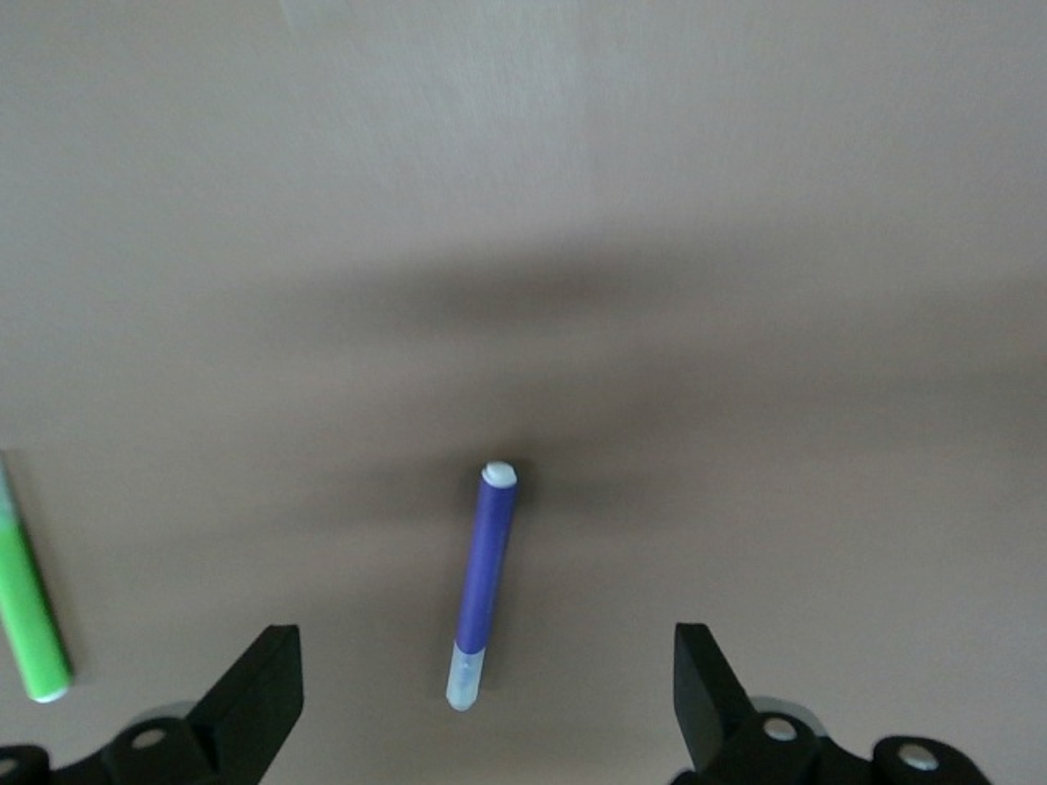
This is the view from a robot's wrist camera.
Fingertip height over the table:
4.4 inches
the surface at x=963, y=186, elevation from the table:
0.0 inches
